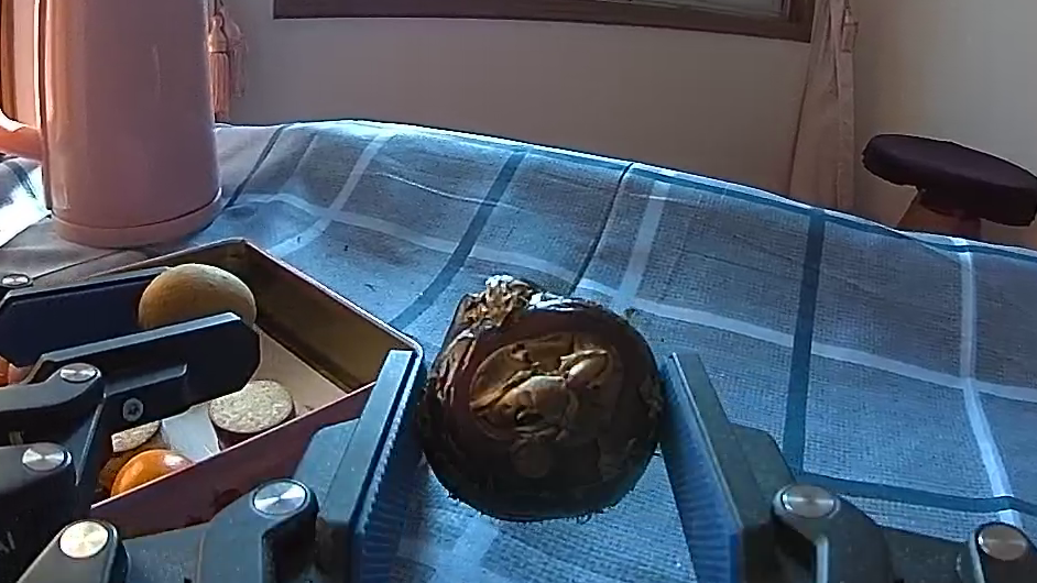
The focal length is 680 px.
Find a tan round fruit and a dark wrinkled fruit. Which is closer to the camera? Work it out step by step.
Tan round fruit: pixel (184, 293), depth ≈ 14.3 cm
Dark wrinkled fruit: pixel (544, 392), depth ≈ 10.2 cm
Depths: 10.2 < 14.3
Closer to the camera: dark wrinkled fruit
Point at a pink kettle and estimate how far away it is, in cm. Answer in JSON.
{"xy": [122, 144], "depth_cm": 38.9}
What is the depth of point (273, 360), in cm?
29.8
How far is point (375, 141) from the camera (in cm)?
49.4
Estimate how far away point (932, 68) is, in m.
2.16
